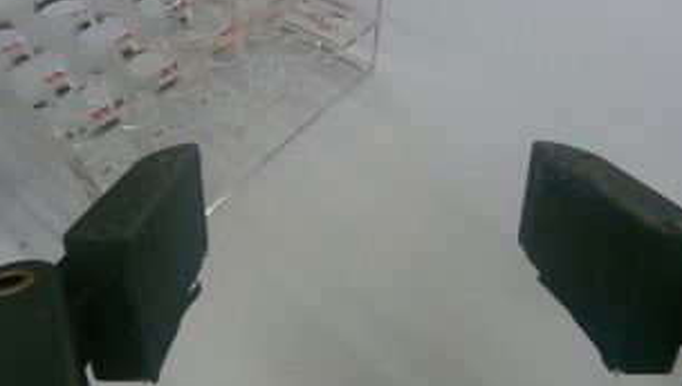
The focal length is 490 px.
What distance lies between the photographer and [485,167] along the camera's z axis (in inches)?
8.50

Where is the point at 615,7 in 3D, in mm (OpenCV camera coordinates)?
(166, -112, 294)

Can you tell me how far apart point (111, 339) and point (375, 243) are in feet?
0.420

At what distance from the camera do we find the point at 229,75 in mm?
202

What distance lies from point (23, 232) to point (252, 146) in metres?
0.098

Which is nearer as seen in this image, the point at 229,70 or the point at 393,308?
the point at 393,308

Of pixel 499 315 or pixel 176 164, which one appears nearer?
pixel 176 164

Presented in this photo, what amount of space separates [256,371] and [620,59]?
243 millimetres

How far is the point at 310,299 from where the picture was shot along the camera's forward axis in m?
0.177

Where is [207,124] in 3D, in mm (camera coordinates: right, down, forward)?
(-51, -26, 186)

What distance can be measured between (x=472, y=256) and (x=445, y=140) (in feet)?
0.200

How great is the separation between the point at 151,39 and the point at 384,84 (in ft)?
0.409

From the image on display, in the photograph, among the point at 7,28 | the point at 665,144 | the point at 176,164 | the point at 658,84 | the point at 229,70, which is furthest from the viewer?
the point at 658,84

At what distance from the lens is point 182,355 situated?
6.44 inches

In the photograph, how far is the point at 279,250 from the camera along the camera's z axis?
0.619 ft

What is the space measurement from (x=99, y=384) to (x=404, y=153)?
147 millimetres

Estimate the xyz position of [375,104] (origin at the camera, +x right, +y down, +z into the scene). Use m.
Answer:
(0.017, -0.044, 0.239)

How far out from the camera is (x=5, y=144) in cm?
22.1

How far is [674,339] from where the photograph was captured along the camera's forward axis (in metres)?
0.071

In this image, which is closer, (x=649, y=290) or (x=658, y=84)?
(x=649, y=290)

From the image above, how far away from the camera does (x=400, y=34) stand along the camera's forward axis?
0.901 ft

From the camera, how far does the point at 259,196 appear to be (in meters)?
0.204

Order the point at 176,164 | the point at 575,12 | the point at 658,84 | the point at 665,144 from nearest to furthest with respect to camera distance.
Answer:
1. the point at 176,164
2. the point at 665,144
3. the point at 658,84
4. the point at 575,12
